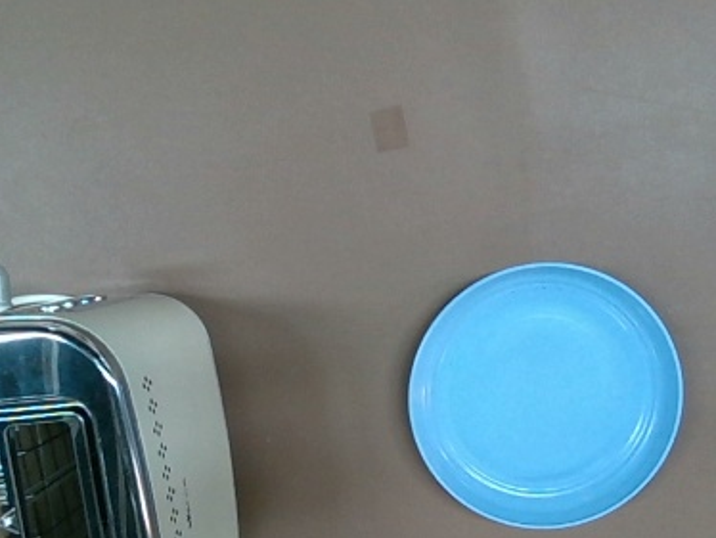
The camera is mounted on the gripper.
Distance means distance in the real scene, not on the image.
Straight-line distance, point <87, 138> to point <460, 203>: 27.9 cm.
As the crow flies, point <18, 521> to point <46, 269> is 22.9 cm.
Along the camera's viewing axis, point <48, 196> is 57.0 cm out.
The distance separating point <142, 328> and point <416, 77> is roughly 26.1 cm.
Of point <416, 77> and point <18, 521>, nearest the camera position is point <18, 521>.
